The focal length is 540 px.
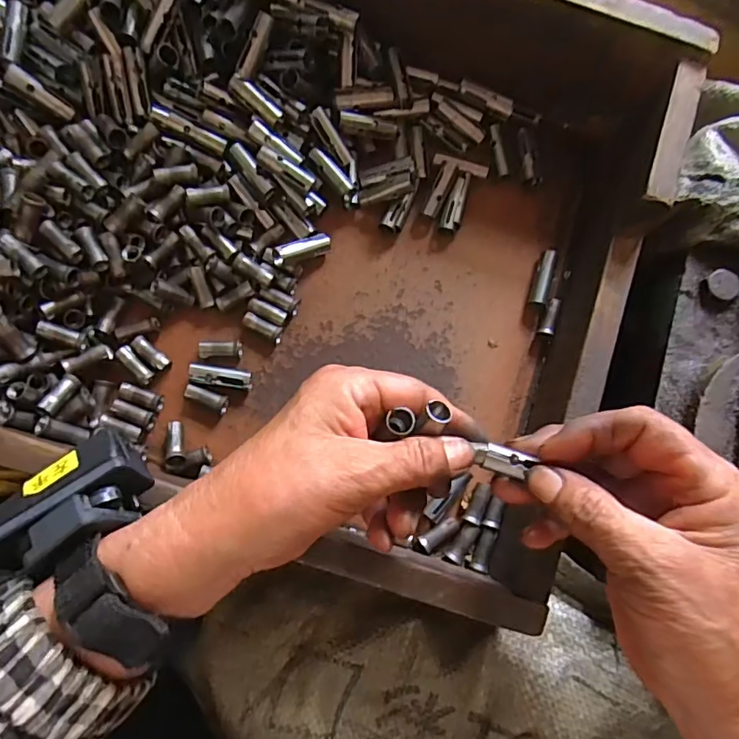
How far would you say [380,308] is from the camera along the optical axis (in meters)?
0.345

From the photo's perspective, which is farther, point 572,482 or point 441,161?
point 441,161

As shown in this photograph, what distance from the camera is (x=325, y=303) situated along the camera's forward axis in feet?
1.125

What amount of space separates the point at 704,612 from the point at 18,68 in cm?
42.0

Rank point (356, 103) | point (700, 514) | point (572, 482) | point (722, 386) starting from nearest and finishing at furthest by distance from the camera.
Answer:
point (700, 514) < point (572, 482) < point (722, 386) < point (356, 103)

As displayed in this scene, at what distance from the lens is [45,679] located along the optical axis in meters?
0.196

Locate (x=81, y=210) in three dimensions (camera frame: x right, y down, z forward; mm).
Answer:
(-165, -91, 308)

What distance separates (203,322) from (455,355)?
160mm

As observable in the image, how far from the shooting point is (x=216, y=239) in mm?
325

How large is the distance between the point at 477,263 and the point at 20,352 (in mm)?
274

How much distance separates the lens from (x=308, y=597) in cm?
32.2

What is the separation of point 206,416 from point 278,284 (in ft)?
0.300

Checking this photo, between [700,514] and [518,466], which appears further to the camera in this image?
[518,466]

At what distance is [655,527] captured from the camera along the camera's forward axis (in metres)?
0.205

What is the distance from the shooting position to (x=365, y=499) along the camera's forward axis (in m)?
0.212

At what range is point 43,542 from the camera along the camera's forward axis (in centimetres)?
21.4

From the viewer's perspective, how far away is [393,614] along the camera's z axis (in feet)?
1.047

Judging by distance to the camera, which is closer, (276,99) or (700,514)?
(700,514)

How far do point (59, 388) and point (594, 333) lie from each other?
29.5cm

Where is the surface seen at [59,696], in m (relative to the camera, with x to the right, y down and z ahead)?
(-0.114, 0.120, 0.197)

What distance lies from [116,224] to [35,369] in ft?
0.303

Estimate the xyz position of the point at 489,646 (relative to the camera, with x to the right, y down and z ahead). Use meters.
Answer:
(0.070, 0.161, 0.312)

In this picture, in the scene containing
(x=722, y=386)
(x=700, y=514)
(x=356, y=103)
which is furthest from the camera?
(x=356, y=103)
